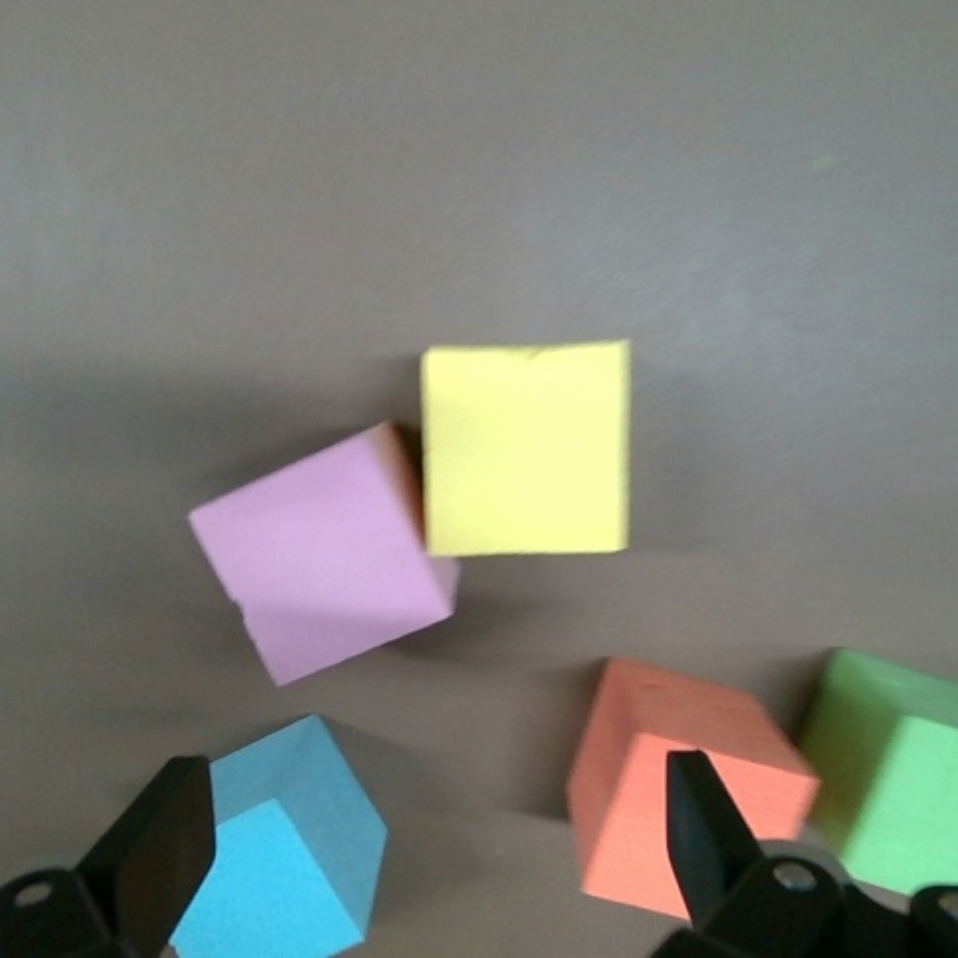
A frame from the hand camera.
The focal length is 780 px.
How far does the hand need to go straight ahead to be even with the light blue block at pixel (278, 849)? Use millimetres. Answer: The light blue block at pixel (278, 849) is 72 millimetres ahead.
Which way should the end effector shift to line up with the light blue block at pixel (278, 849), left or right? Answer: Looks like left.
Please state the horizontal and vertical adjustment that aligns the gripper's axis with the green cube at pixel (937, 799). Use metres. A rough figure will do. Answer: To line the gripper up with the green cube at pixel (937, 799) in its own frame, it should move 0.15 metres to the right and 0.05 metres down.
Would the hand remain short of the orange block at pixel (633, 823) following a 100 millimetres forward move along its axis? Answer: No.
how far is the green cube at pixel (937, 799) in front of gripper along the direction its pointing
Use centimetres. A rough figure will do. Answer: 7 centimetres along the approach axis.
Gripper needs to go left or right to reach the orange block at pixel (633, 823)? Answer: I'm going with right.
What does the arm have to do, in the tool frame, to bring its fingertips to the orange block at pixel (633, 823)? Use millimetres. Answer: Measured from the fingertips in gripper coordinates, the orange block at pixel (633, 823) lies 56 millimetres to the right, 57 millimetres down and 73 millimetres forward.
